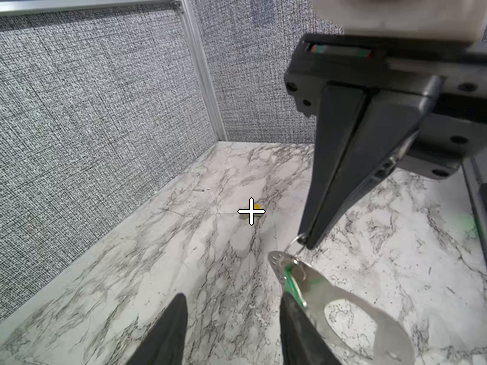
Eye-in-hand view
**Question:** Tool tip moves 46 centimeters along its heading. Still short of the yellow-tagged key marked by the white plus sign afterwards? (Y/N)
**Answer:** N

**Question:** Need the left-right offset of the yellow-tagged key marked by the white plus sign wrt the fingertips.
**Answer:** Compared with the fingertips, the yellow-tagged key marked by the white plus sign sits off to the side by 5.1 centimeters right.

